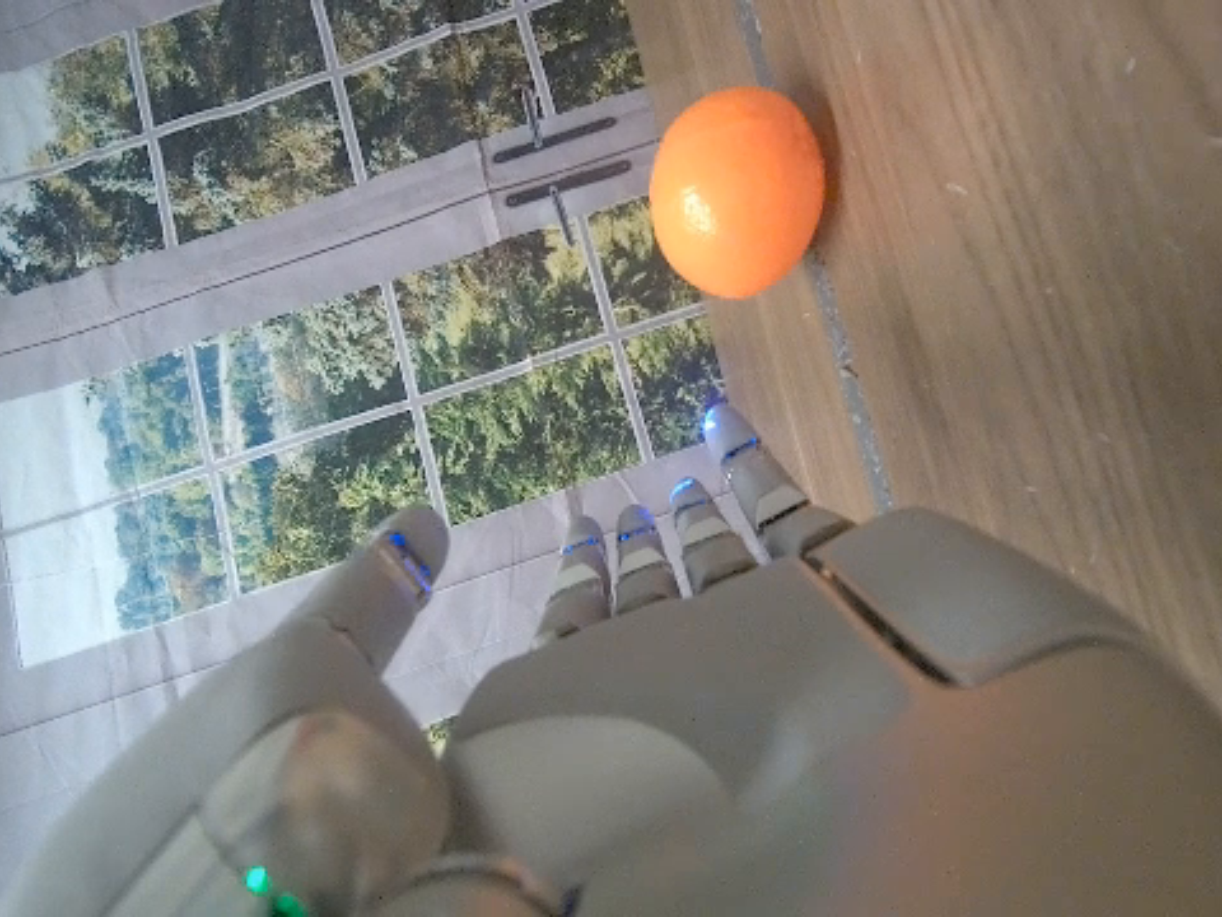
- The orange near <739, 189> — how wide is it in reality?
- 70 mm
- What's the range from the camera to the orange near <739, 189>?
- 219 mm
